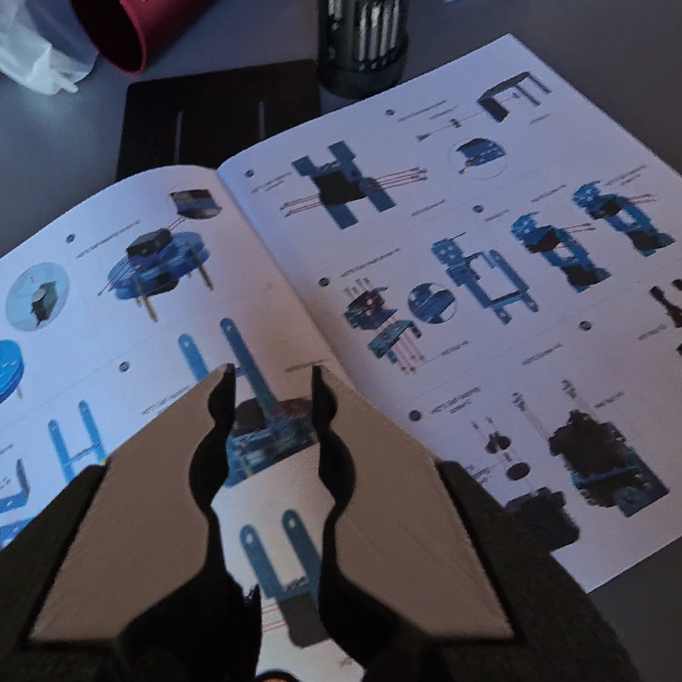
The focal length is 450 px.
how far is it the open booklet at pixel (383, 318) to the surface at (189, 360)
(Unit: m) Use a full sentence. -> The segment joining the open booklet at pixel (383, 318) and the surface at (189, 360) has a length of 0.098 m.
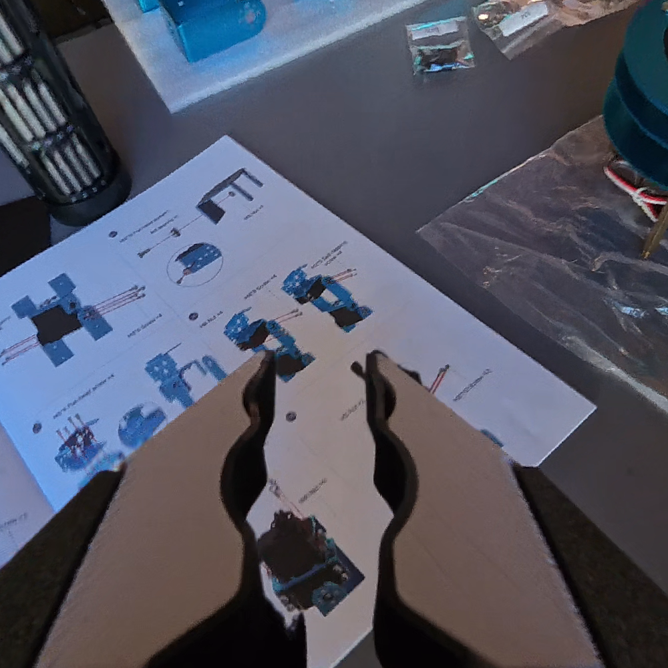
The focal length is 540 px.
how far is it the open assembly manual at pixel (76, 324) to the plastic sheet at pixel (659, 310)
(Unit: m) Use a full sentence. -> The segment joining the open assembly manual at pixel (76, 324) and the plastic sheet at pixel (659, 310) has a length of 0.297 m.
